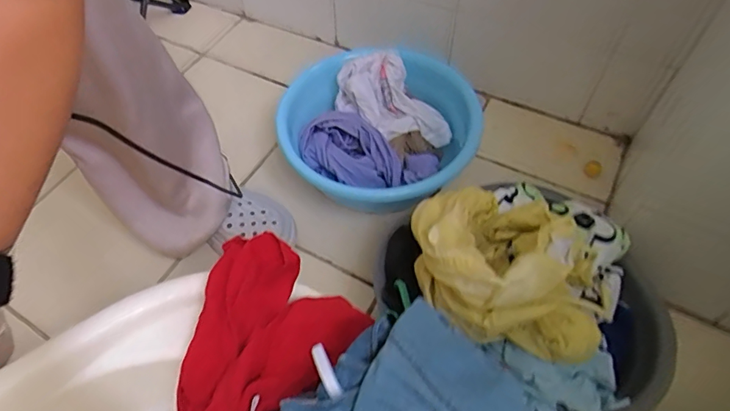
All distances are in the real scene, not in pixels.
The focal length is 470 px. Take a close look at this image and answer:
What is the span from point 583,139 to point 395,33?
40.1 cm

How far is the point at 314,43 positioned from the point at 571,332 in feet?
2.501

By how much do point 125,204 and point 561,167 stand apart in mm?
728

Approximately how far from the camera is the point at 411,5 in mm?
857

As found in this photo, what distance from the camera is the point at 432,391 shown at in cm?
29.6

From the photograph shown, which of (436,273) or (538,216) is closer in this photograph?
(436,273)

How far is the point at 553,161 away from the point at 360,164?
0.392 meters

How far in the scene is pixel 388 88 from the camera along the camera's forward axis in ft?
2.481

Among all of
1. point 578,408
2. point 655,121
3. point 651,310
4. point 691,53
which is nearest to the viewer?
point 578,408

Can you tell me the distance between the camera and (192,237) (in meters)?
0.684

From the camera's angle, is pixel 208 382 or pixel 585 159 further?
pixel 585 159

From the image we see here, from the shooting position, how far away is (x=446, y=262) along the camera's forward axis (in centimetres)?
44.5

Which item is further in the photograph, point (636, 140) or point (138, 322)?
point (636, 140)

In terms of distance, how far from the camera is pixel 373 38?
0.950 meters

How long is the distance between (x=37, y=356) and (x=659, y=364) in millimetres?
626

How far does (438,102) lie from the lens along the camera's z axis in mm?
790

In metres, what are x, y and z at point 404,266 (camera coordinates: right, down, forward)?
(0.047, 0.073, 0.576)

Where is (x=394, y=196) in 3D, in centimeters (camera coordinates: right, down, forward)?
(4.0, -1.3, 65.0)

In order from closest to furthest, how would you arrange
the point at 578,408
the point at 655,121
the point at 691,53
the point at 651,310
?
the point at 578,408 → the point at 651,310 → the point at 691,53 → the point at 655,121

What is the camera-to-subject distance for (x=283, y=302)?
0.425 m

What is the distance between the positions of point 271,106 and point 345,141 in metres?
0.269

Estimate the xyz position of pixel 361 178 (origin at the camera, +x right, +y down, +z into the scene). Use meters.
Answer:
(-0.007, -0.043, 0.733)

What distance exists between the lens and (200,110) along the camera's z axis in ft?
2.017
